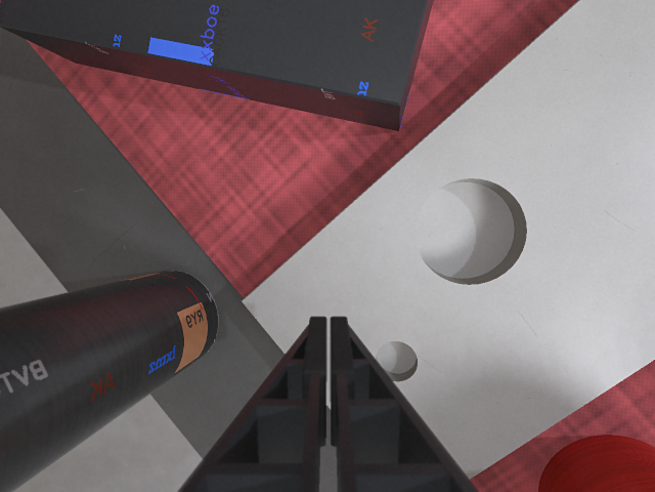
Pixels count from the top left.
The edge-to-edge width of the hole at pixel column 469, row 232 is 4 centimeters.
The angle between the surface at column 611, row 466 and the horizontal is 84°.
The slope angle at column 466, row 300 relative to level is 0°.
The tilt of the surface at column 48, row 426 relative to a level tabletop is 90°.
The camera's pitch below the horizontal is 78°.
